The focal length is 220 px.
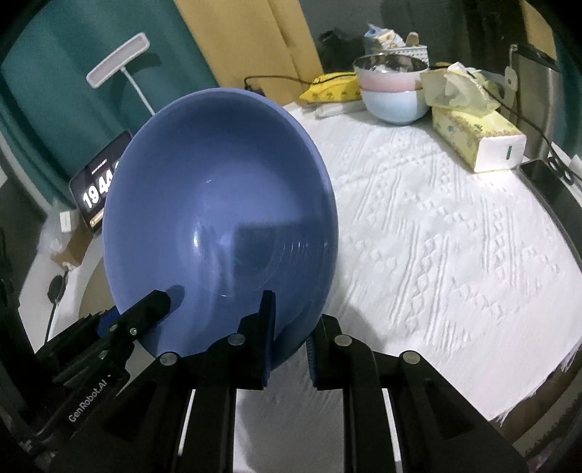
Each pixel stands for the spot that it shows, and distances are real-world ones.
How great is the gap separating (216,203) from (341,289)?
121mm

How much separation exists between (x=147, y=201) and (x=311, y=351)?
0.16m

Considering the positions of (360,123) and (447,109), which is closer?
(447,109)

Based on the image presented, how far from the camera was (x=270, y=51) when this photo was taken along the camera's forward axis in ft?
1.12

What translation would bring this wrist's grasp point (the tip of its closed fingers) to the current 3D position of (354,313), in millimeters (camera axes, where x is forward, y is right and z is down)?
(28, 49, 20)

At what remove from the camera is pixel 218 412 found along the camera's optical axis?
44mm

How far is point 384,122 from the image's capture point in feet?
1.03

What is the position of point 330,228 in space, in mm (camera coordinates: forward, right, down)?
(81, 16, -3)

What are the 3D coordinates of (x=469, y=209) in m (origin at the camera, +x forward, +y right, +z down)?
(0.166, 0.179, -0.028)

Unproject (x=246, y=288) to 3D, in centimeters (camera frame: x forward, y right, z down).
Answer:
(16.6, -3.2, 3.9)

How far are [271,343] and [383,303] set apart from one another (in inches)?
4.15

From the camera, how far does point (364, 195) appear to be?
229 mm

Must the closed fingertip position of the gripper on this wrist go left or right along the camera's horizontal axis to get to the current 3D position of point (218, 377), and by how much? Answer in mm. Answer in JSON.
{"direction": "left", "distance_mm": 23}

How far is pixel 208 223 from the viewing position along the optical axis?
0.569 feet

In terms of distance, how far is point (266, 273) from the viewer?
0.16 m

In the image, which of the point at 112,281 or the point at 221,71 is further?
the point at 221,71

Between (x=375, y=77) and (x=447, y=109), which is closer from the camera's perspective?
(x=447, y=109)

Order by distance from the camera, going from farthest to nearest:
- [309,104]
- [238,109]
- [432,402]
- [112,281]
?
[309,104] → [112,281] → [238,109] → [432,402]

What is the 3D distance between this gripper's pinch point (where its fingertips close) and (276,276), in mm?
30

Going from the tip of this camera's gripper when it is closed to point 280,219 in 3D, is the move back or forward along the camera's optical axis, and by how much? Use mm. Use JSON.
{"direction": "forward", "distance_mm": 26}

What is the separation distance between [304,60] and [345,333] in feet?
1.63

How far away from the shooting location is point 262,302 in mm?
107

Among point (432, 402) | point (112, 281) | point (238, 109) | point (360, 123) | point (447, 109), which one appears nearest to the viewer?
point (432, 402)

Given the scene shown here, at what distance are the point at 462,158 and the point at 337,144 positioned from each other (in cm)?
18.5

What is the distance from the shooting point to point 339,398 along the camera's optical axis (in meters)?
0.12

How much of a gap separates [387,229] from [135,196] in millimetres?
216

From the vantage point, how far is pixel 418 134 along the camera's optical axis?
26.4cm
